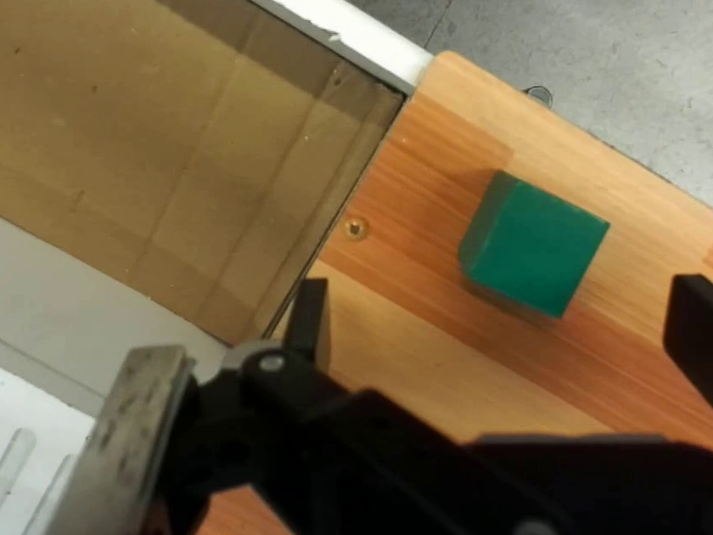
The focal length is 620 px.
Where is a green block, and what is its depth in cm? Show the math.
Pixel: (531, 240)
Opposite edges: (504, 295), (553, 196)
Size in the image = √((553 − 504)² + (295 − 196)²) = 110 px
True size ≈ 3.1 cm
Distance from the camera = focal length × true size / size in the image = 620 × 3.1 / 110 = 17.5 cm
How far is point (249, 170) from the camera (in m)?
0.285
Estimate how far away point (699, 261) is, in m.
0.197
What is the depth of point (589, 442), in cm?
9.6
